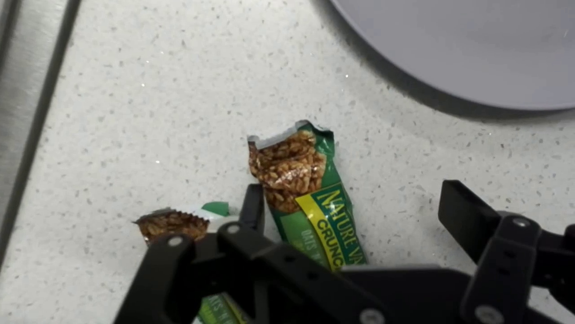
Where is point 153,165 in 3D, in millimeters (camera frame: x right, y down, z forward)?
(-78, 4, 187)

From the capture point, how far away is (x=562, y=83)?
172 millimetres

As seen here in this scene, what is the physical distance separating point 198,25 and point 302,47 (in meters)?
0.06

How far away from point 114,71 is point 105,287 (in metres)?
0.13

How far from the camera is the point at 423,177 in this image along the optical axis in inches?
7.45

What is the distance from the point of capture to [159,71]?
0.18 m

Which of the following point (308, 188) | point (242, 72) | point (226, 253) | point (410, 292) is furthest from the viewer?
point (242, 72)

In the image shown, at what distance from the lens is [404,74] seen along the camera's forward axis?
0.599 feet

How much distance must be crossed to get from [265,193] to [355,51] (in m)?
0.09

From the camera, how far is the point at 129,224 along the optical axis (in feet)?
0.62

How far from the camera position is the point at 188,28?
179 millimetres

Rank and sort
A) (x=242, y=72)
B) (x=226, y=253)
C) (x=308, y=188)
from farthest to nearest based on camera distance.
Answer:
(x=242, y=72)
(x=308, y=188)
(x=226, y=253)

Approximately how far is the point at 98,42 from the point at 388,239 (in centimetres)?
19.8

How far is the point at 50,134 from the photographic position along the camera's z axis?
18.5 cm

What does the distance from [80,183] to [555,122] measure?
0.27 meters

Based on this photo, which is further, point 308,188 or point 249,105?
point 249,105

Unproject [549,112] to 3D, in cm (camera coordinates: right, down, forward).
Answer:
(14.6, -2.6, 18.5)

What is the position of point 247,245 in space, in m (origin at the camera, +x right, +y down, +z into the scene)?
(-0.014, 0.027, 0.103)

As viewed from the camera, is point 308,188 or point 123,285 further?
point 123,285

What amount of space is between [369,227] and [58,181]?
18.2 cm

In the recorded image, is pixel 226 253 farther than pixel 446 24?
No

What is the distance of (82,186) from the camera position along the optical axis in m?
0.19

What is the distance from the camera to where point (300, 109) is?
0.605 feet
